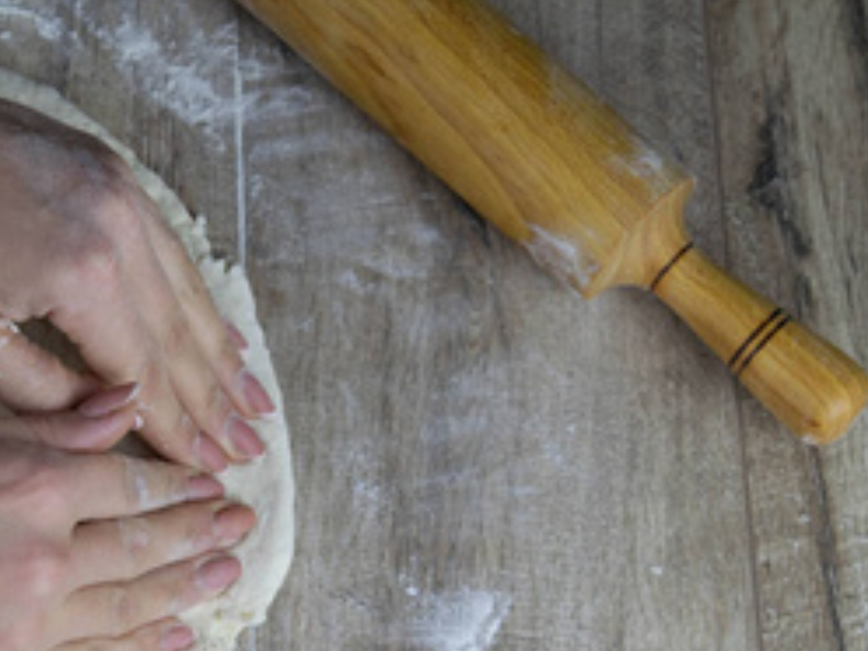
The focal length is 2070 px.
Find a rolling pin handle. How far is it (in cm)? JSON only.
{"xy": [764, 348], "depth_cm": 75.0}
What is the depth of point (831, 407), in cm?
74.7
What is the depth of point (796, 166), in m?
0.813
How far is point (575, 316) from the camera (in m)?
0.794
